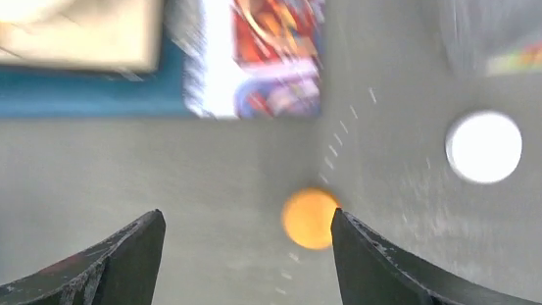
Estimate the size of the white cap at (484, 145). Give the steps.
Real size ≈ 4.5 cm
Edges: (484, 112), (484, 183)
Size in the image = 183 − 112 = 71 px
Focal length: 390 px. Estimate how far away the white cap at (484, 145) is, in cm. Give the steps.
Distance from the camera = focal length × real size ÷ size in the image = 390 × 4.5 ÷ 71 = 24.7 cm
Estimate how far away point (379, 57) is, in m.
0.246
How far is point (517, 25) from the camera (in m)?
0.230
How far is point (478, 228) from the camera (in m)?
0.241
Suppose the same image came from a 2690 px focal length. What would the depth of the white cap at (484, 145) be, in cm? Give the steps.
Distance from the camera = focal length × real size ÷ size in the image = 2690 × 4.5 ÷ 71 = 170.5 cm
